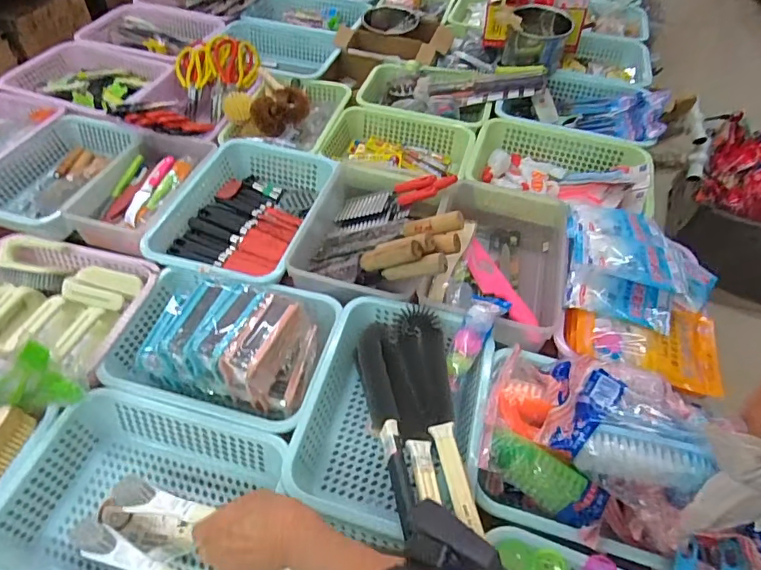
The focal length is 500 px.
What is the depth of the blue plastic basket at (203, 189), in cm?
92.9
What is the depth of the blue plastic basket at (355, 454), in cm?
66.7
